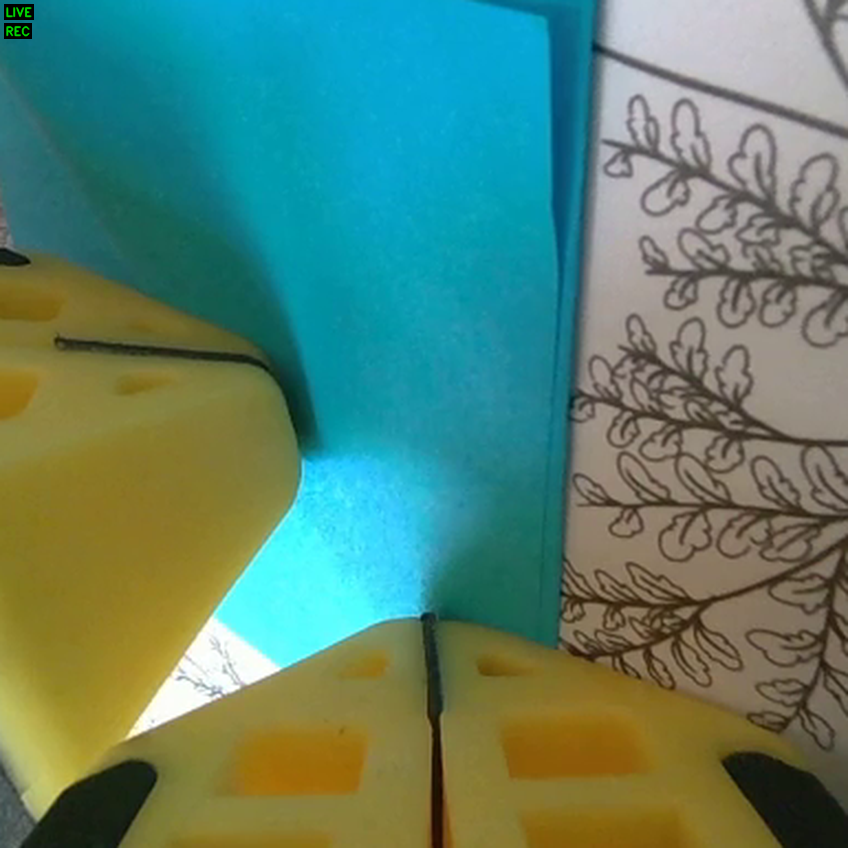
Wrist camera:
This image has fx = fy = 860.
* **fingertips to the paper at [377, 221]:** 5.0 centimeters
